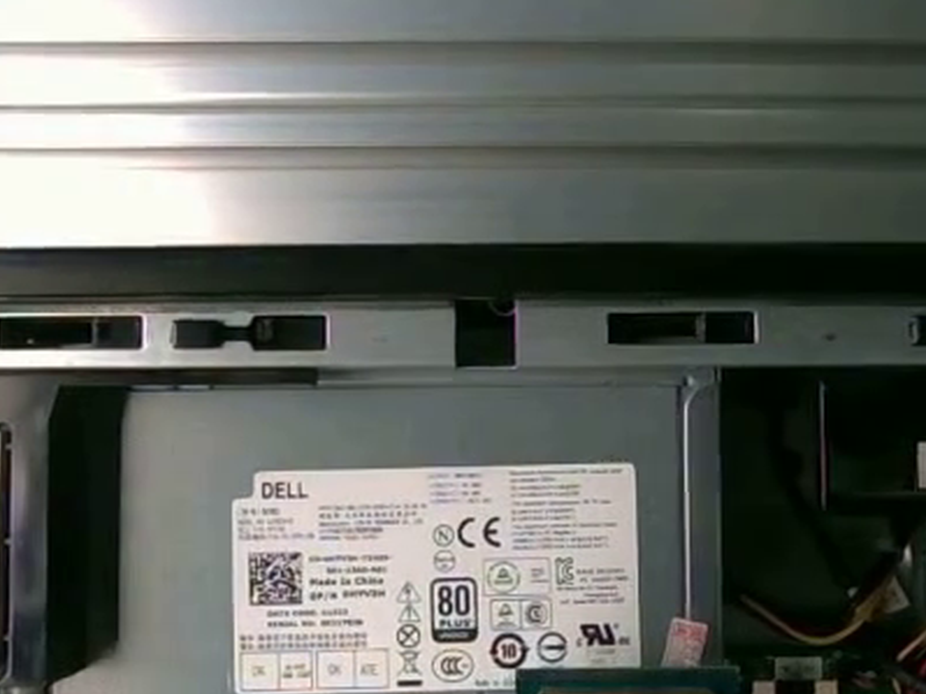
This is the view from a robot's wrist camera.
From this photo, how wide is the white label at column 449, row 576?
0.042 metres
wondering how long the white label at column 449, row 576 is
0.076 metres
